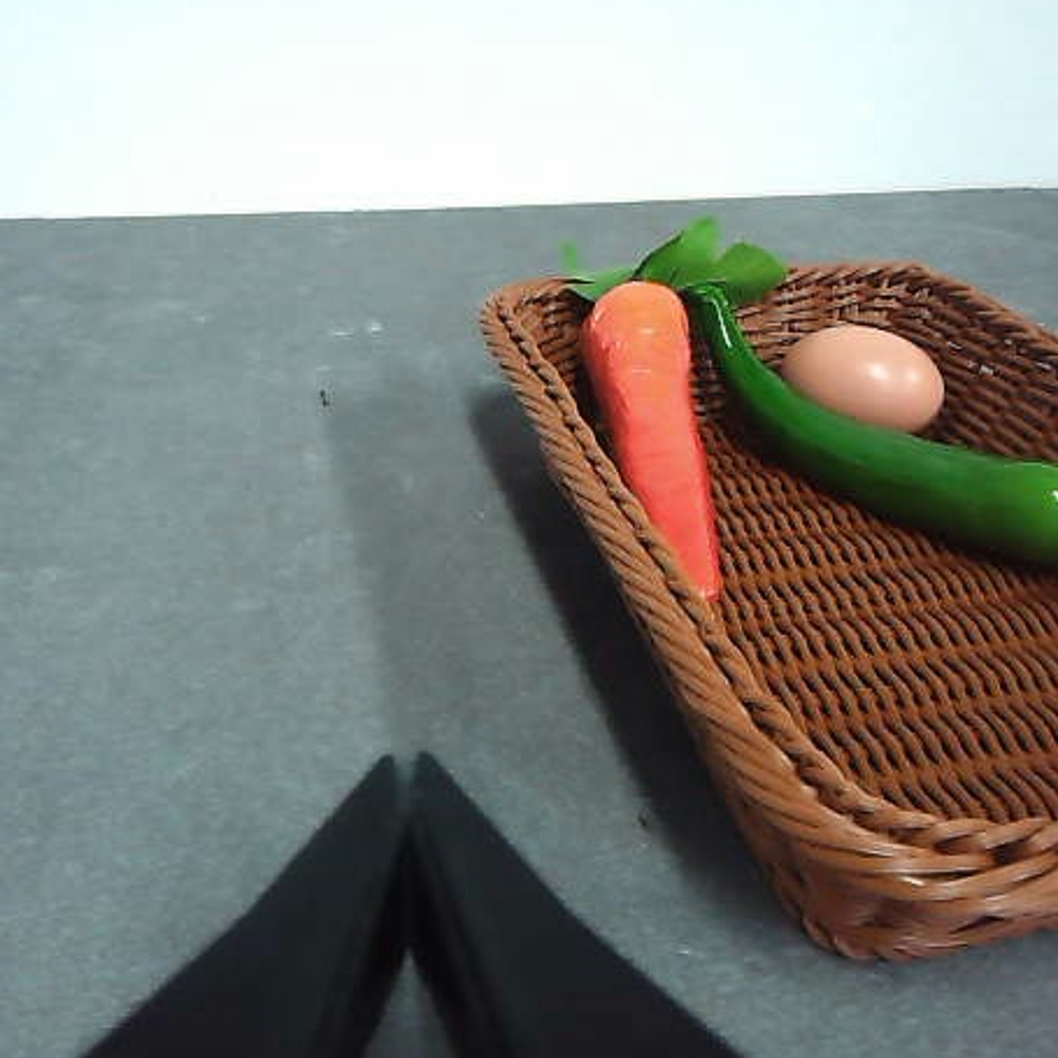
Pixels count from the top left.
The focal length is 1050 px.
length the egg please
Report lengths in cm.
Approx. 5.5 cm.
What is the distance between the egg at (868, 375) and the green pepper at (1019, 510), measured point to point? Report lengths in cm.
Approx. 8.9 cm.
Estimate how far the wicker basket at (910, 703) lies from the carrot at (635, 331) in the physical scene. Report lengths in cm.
Approx. 16.2 cm.
